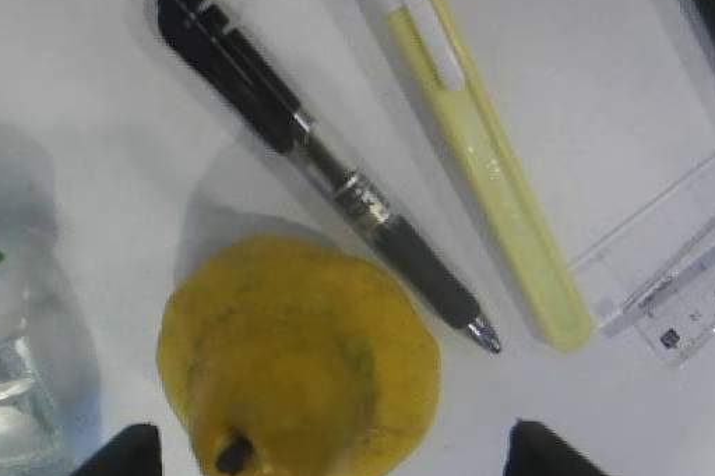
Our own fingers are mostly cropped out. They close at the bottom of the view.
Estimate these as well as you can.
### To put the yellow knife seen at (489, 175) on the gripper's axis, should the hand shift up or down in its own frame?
Up

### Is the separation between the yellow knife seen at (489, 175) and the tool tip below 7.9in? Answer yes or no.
Yes

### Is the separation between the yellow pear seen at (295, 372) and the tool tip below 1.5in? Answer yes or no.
Yes

